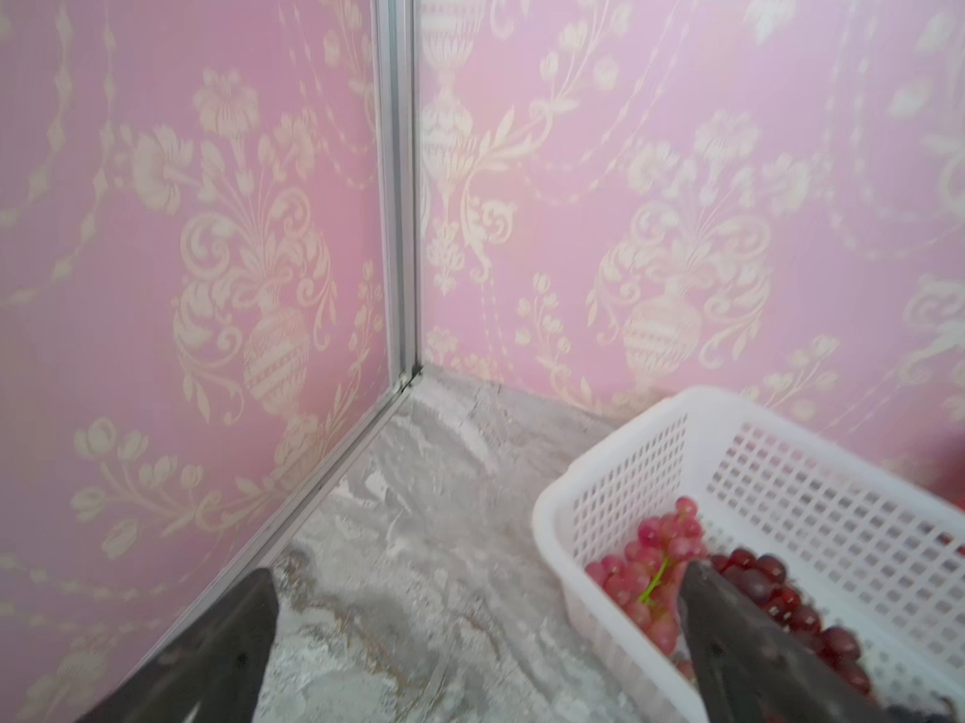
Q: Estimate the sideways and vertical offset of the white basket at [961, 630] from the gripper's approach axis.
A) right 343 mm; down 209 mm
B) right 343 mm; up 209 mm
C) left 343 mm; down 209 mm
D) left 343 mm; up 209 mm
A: A
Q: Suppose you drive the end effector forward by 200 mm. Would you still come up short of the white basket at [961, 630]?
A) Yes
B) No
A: B
